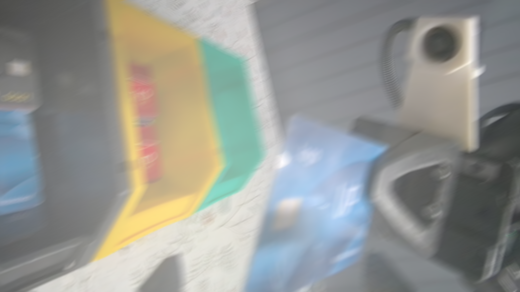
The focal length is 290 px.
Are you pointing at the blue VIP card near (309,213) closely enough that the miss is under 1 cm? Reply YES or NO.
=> NO
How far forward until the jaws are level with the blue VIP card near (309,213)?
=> 0.9 cm
